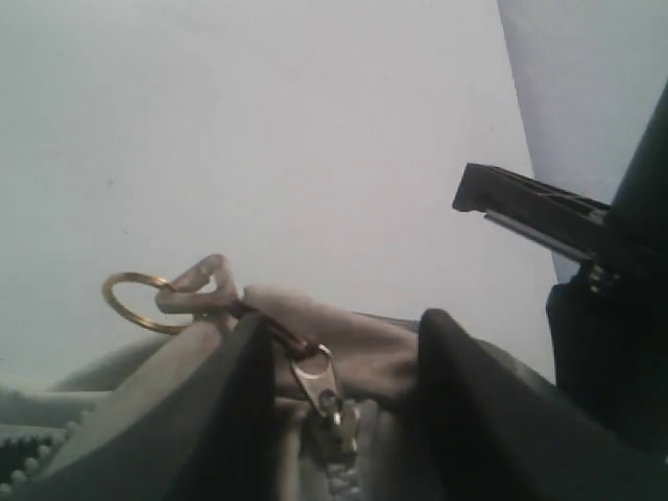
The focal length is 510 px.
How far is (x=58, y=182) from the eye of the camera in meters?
0.241

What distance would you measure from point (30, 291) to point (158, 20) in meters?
0.188

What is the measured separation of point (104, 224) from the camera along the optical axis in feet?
0.818

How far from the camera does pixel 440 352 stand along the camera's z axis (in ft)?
0.328

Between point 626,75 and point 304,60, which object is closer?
point 304,60

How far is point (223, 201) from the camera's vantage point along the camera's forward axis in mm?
307

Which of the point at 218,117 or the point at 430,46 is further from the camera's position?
the point at 430,46

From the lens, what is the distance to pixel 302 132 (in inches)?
15.19

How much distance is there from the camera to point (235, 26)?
0.374 meters

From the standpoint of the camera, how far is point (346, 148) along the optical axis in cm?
42.0

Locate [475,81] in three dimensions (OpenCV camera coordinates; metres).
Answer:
(0.186, -0.190, 0.675)

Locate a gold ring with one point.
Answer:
[130, 303]

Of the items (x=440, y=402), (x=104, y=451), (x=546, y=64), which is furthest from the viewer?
(x=546, y=64)

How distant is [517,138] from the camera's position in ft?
2.353

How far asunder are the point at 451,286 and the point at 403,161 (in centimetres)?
12.2

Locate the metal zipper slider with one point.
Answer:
(318, 381)

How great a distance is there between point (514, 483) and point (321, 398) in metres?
0.055

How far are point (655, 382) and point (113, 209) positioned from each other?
0.767 feet

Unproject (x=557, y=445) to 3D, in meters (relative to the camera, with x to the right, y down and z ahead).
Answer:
(0.029, 0.028, 0.068)
